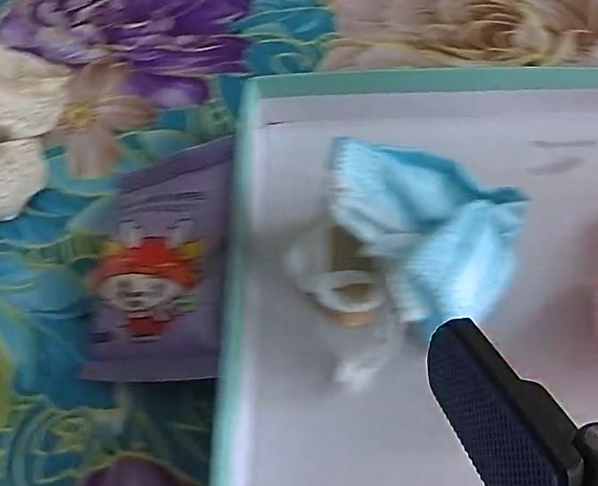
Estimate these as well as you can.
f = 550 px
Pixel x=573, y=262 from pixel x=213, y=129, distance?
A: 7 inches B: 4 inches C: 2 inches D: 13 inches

A: 7 inches

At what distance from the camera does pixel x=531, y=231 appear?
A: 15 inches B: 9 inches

B: 9 inches

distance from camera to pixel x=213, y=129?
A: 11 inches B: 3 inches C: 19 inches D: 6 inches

A: 11 inches

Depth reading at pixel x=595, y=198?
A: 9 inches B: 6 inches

A: 9 inches

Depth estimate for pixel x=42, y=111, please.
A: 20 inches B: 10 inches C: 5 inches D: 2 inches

B: 10 inches

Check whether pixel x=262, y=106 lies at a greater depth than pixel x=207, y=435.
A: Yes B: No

A: Yes

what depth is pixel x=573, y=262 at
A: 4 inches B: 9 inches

B: 9 inches

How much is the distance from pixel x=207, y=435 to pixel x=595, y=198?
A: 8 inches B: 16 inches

A: 8 inches

